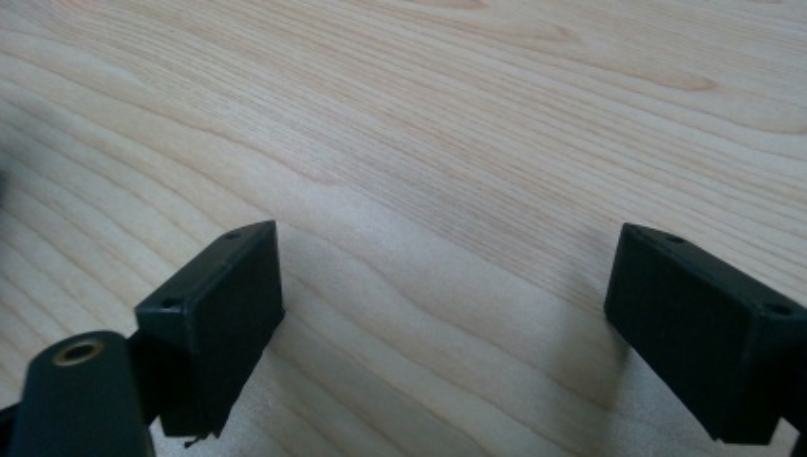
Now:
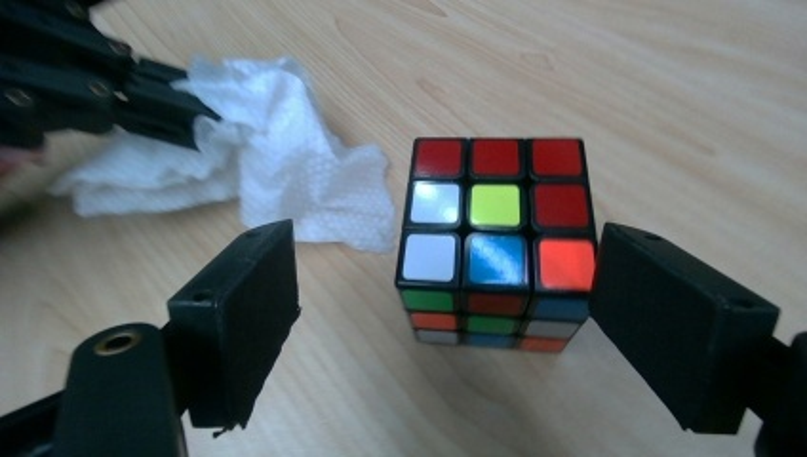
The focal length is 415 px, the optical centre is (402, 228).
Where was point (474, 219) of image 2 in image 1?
out of view
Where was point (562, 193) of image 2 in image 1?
out of view
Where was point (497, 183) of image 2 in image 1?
out of view
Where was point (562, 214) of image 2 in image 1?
out of view
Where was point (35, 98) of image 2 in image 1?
out of view
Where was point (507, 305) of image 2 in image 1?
moved
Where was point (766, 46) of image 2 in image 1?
out of view
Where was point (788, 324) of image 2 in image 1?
out of view
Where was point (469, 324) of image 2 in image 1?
out of view
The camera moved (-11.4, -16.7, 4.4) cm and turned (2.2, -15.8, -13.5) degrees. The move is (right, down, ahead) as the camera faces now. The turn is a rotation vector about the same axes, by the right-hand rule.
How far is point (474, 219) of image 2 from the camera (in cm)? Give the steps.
Match in image 1: out of view, so can't triangulate
Estimated depth ≈ 12.2 cm
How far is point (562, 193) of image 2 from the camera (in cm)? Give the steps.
Match in image 1: out of view, so can't triangulate
Estimated depth ≈ 12.3 cm
